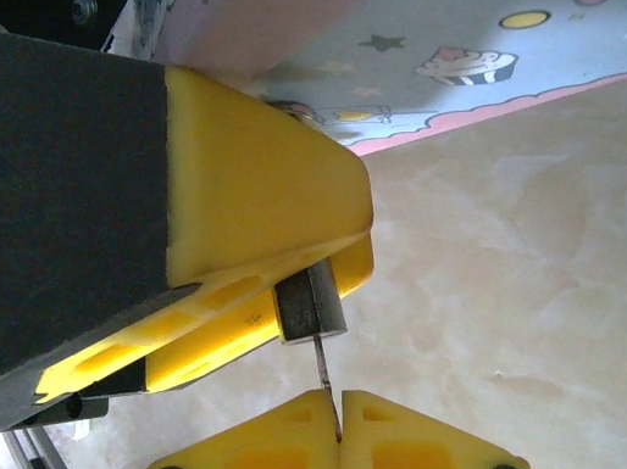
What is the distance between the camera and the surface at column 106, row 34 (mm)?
146 mm, roughly.
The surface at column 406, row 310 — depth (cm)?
16.9 cm, roughly.
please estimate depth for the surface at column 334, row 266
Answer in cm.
Around 10.0 cm.
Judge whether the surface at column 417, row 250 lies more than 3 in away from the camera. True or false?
True.
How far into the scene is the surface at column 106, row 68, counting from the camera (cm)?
I'd say 7.1 cm.
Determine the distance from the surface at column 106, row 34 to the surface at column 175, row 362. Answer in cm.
I get 10.1 cm.
